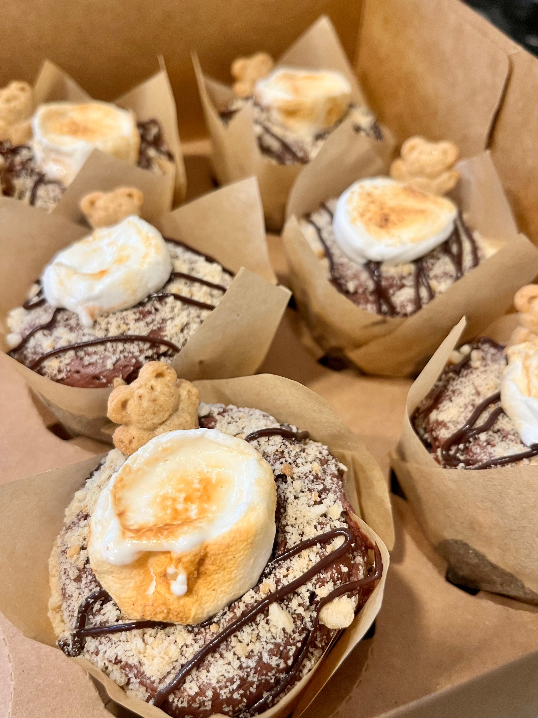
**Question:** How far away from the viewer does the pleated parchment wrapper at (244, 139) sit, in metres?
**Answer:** Its depth is about 0.31 metres.

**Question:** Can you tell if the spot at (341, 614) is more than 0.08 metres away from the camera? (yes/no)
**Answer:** yes

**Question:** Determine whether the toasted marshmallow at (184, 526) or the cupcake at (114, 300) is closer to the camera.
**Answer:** The toasted marshmallow is closer.

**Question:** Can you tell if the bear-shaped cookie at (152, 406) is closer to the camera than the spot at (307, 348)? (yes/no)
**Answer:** yes

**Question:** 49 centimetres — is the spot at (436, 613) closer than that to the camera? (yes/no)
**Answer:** yes

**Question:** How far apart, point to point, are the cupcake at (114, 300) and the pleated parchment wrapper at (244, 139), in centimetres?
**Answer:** Roughly 10 centimetres in a straight line.

